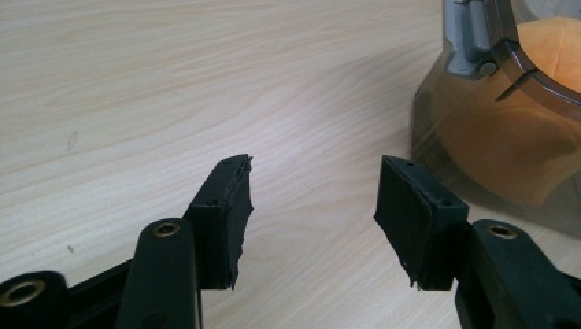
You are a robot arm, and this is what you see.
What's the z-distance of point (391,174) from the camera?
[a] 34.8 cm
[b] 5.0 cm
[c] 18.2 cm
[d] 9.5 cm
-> d
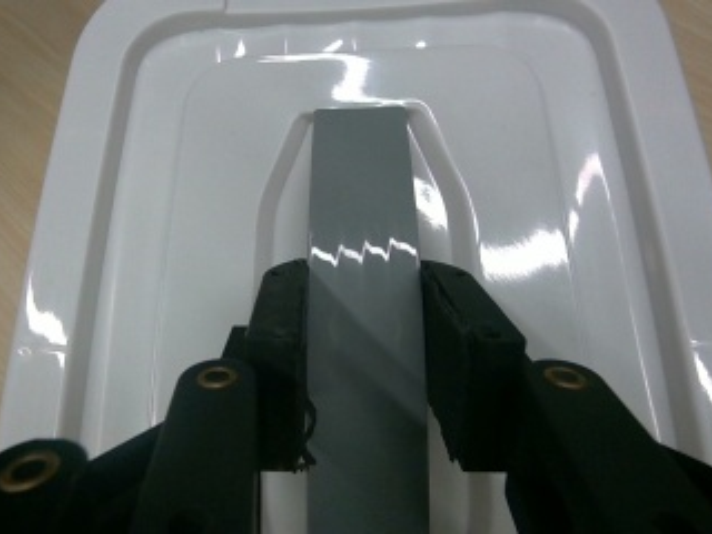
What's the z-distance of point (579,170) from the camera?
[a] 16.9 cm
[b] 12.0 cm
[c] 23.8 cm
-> a
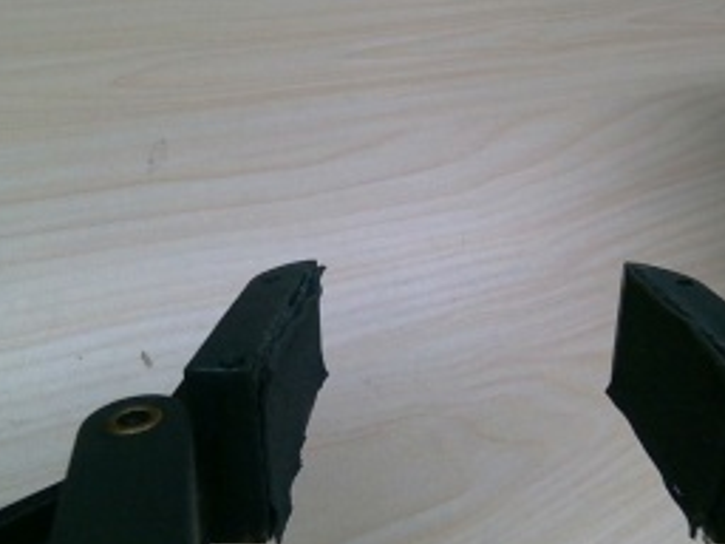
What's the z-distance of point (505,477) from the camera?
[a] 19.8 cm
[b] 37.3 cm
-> a
